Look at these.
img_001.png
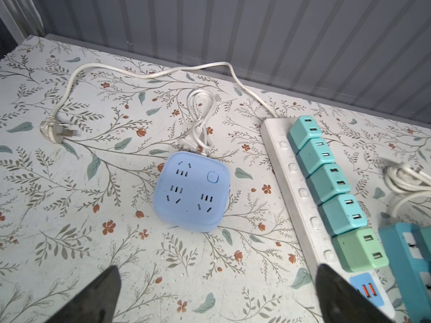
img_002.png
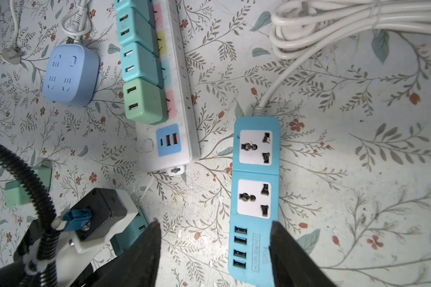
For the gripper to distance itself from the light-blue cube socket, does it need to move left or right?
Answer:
right
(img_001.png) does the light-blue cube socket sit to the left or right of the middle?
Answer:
right
